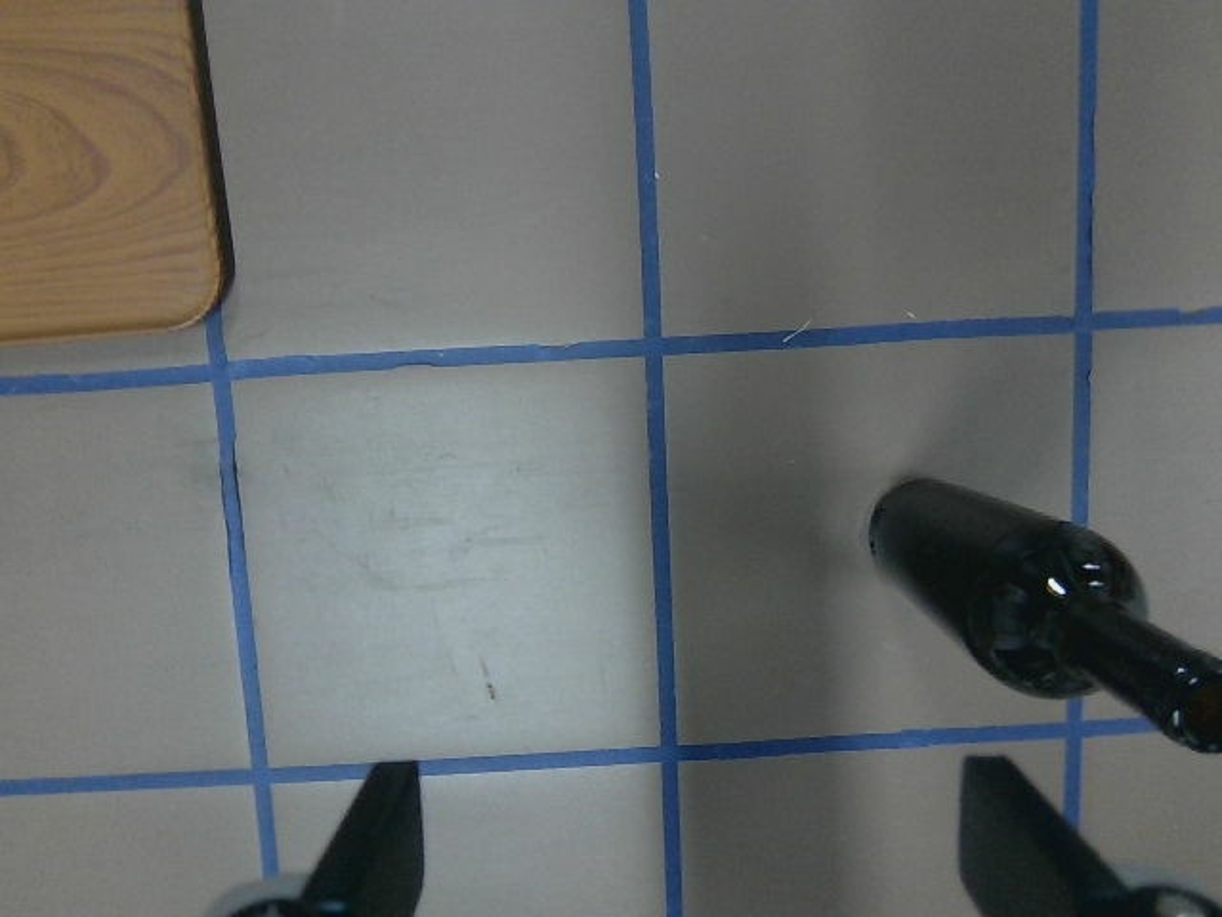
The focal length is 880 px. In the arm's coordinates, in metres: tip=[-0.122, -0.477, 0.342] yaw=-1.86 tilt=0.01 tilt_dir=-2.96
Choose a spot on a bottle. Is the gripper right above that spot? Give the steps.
Bottle: pixel (1041, 597)
Going straight down, the gripper lands at: (635, 493)
Error right in the image: about 0.149 m
Error up in the image: about -0.015 m
Image right, in the arm's axes = (cos(yaw), sin(yaw)) = (cos(-1.86), sin(-1.86)) = (-0.285, -0.958)
Image up, in the arm's axes = (-sin(yaw), cos(yaw)) = (0.958, -0.285)
Move = error right * image right + error up * image up = 0.149 * (-0.285, -0.958) + (-0.015) * (0.958, -0.285) = (-0.057, -0.138) m
New position = tip + move = (-0.122, -0.477) + (-0.057, -0.138) = (-0.179, -0.615) m
Distance to move = sqrt((-0.057)^2 + (-0.138)^2) = 0.149 m
Lined up (within 0.02 m)? 0.149 >= 0.02, so no
